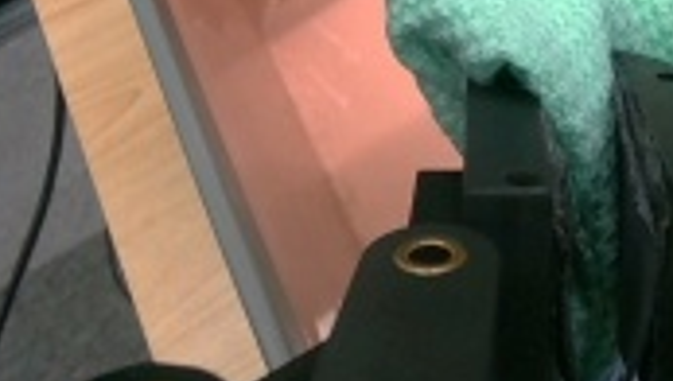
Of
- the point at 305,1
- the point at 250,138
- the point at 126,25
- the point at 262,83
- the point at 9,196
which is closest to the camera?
the point at 250,138

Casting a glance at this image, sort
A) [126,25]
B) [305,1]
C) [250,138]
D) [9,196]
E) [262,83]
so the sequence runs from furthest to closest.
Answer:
[9,196]
[126,25]
[305,1]
[262,83]
[250,138]

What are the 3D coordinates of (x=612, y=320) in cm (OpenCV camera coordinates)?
(3.1, 1.5, 9.2)

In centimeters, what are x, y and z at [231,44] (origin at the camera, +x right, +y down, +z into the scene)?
(-2.7, -3.9, 23.3)

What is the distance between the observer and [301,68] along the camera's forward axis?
0.891 ft

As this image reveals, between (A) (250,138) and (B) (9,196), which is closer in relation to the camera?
(A) (250,138)

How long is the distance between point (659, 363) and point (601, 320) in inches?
0.60

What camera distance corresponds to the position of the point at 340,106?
261mm

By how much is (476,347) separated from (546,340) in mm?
22

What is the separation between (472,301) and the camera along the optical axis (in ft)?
0.221

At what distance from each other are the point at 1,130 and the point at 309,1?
1065mm

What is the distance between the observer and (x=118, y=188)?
282 mm

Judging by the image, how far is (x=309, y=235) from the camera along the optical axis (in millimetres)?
195

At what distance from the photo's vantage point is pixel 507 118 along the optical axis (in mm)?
89

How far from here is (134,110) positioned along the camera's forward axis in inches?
11.51

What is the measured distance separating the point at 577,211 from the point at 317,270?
0.322 ft

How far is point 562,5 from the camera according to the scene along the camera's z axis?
95 millimetres

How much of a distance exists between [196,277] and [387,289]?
195mm

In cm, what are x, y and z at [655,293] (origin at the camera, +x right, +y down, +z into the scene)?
(3.0, 1.0, 7.6)

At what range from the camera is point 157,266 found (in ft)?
0.871

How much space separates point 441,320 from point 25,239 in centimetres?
116.5
